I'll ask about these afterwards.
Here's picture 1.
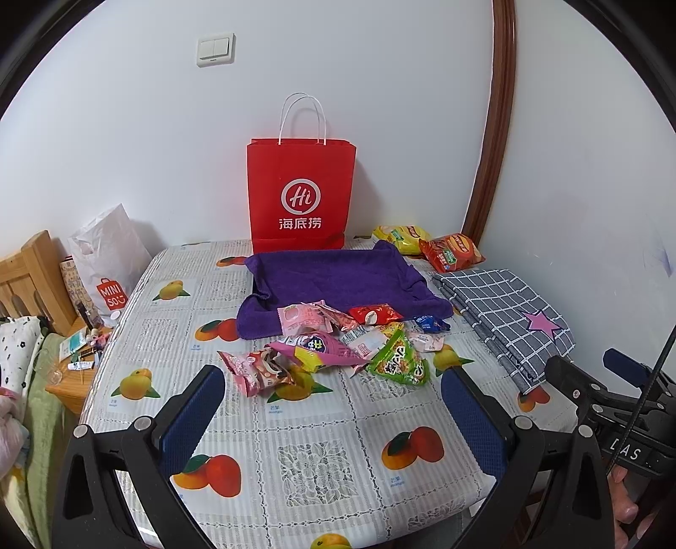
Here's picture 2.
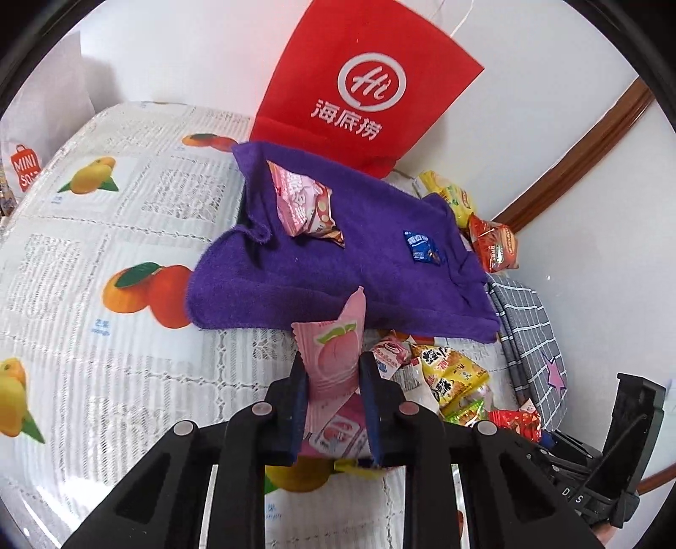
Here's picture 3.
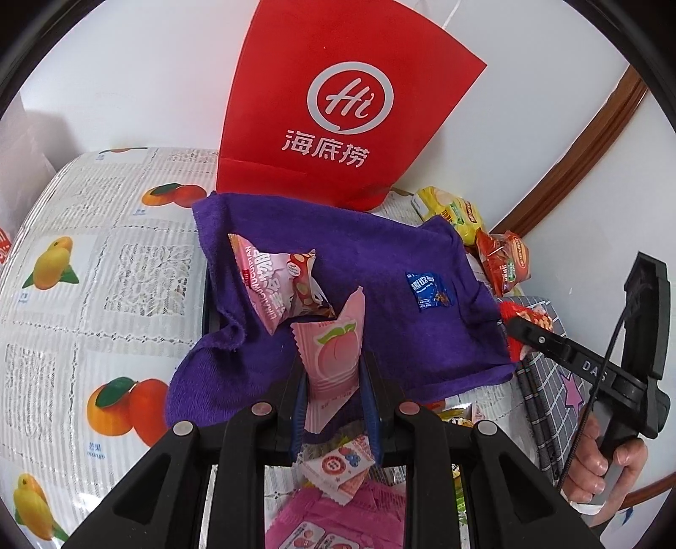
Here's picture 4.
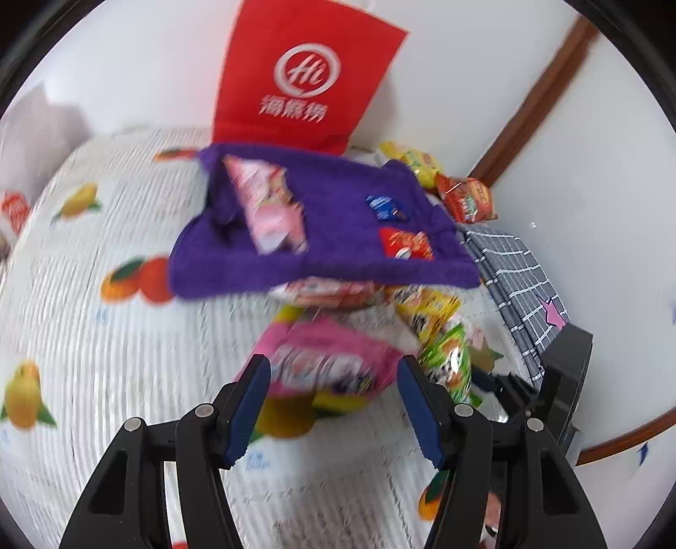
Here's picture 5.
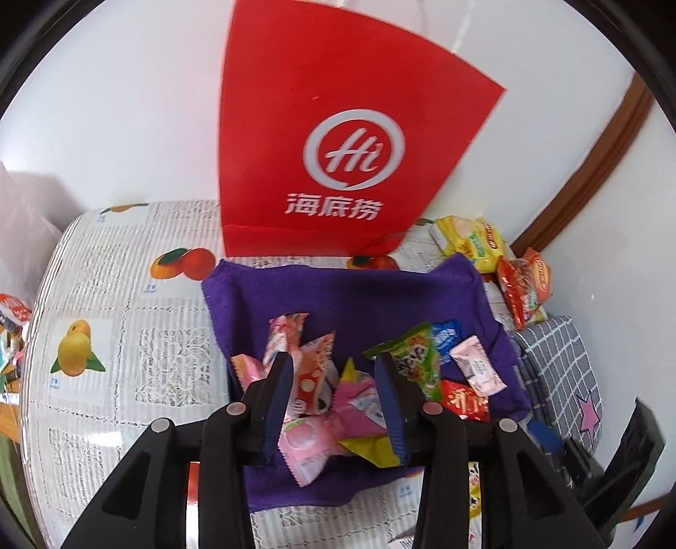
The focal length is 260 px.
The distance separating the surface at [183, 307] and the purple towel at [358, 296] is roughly 18.9 centimeters.
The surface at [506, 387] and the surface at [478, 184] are 35.0 centimeters apart.
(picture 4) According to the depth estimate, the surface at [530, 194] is 51.9 centimeters from the camera.
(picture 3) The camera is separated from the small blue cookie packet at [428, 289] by 29.1 centimeters.
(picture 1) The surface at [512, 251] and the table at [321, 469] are 77.3 centimeters apart.
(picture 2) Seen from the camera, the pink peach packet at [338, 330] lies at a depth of 11.1 centimeters.
